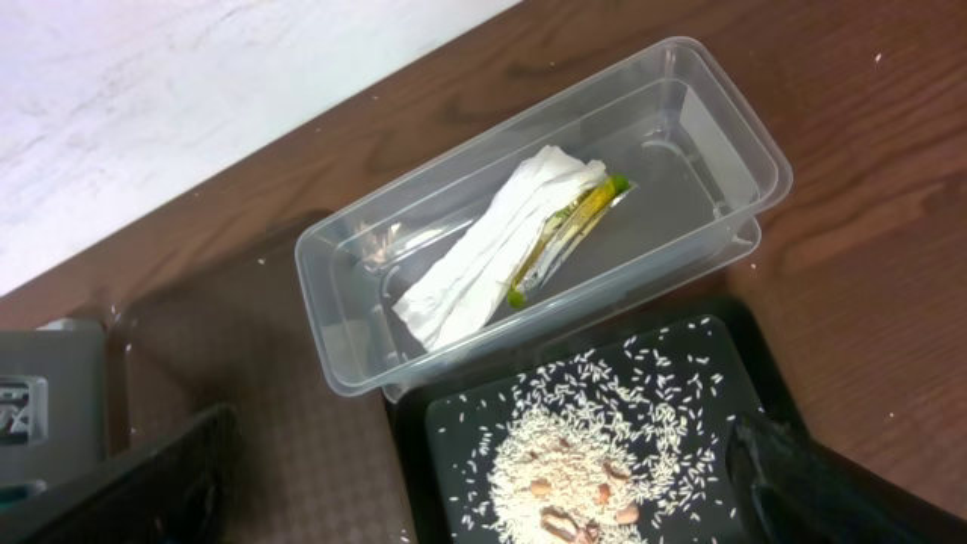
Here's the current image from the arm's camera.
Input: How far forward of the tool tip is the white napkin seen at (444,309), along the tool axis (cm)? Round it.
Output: about 29 centimeters
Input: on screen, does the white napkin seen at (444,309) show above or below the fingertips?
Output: above
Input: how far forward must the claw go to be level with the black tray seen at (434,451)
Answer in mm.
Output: about 230 millimeters
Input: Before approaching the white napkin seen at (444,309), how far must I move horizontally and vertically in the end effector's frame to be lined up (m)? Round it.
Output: left 0.03 meters; down 0.13 meters
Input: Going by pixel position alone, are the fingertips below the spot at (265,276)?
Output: yes
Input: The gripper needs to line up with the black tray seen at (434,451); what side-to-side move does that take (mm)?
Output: left 38 millimeters
